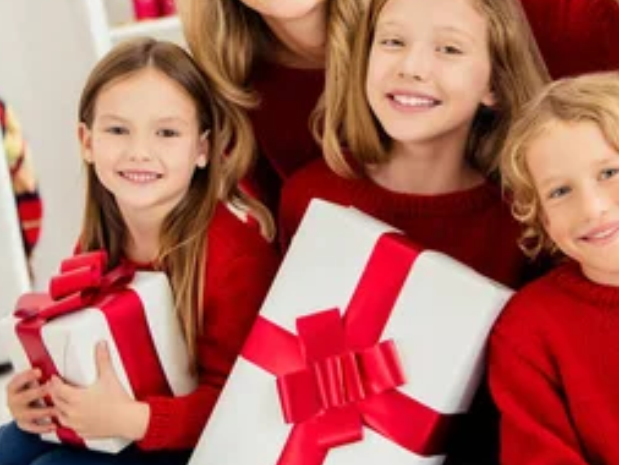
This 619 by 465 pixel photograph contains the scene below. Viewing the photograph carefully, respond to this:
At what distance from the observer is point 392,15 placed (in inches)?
65.4

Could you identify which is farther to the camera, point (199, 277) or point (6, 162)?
point (6, 162)

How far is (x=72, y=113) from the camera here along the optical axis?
461cm

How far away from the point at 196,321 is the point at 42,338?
7.6 inches

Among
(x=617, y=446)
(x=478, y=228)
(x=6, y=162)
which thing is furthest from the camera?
(x=6, y=162)

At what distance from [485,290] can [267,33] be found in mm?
755

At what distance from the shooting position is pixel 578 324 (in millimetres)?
1413

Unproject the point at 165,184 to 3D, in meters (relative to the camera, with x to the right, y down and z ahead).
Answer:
(-0.19, -0.07, 1.80)

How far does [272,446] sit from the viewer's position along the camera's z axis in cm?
154

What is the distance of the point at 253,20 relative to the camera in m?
2.02

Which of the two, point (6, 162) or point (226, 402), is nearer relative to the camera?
point (226, 402)

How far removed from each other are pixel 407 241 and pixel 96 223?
1.92ft

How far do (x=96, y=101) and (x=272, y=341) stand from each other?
49cm

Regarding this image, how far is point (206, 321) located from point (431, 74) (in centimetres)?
45

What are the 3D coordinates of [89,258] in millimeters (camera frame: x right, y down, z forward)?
(-284, 32, 1759)

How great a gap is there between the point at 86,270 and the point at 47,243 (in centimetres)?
298

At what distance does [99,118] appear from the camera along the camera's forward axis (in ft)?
5.99

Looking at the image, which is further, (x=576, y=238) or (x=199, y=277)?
(x=199, y=277)

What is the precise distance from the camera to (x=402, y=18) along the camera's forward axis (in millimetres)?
1650

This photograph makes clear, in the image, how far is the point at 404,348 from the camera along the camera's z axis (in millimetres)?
1469

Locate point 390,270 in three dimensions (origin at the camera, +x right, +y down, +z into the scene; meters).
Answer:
(0.09, 0.04, 1.49)

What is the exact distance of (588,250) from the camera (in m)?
1.40

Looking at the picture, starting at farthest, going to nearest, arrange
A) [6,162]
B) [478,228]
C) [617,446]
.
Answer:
[6,162] → [478,228] → [617,446]
